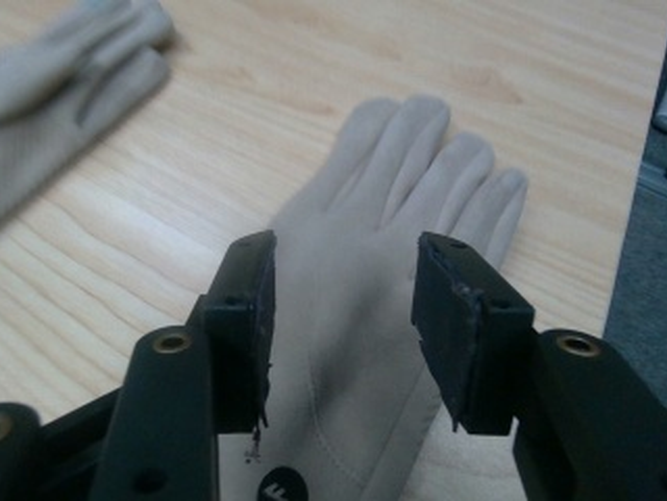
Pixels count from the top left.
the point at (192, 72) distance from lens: 0.225 m.
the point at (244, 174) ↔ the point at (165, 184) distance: 0.034 m.
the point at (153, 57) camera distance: 0.214 m.
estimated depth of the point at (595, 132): 0.235 m.
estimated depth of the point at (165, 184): 0.187 m.
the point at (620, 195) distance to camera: 0.215 m.
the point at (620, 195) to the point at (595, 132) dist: 0.040 m.
